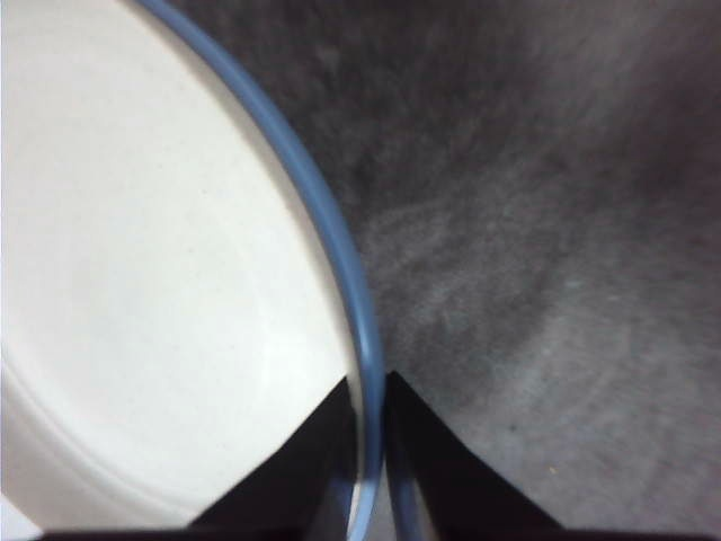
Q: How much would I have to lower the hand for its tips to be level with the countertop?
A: The fingertips are 5.3 cm off the countertop.
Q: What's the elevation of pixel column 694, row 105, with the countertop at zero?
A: Pixel column 694, row 105 is 0.0 cm above the countertop.
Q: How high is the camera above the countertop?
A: The lens's height over the countertop is 15.2 cm.
